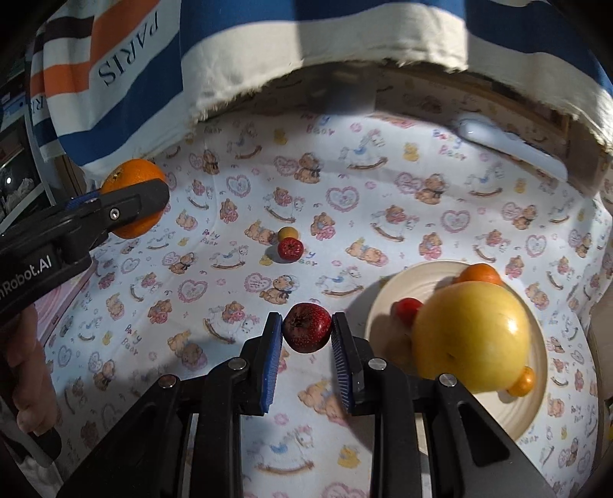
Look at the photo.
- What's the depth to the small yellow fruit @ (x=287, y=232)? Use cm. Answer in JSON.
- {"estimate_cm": 26.7}
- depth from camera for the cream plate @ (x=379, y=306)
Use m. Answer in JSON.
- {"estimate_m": 0.185}
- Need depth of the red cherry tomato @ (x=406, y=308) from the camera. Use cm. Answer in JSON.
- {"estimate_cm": 18.4}
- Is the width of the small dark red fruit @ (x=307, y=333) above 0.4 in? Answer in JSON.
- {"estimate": true}
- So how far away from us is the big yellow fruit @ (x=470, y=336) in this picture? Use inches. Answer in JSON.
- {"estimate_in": 3.9}
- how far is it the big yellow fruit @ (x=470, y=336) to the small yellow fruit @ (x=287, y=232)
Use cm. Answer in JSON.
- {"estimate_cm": 21.3}
